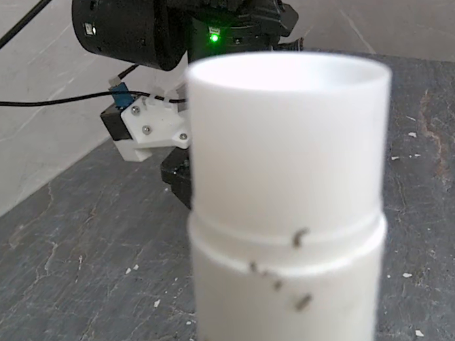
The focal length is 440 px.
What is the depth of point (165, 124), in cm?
35.6
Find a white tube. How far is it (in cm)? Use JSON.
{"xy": [269, 146], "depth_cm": 4.0}
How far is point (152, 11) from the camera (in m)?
0.265
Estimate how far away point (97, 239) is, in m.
0.449
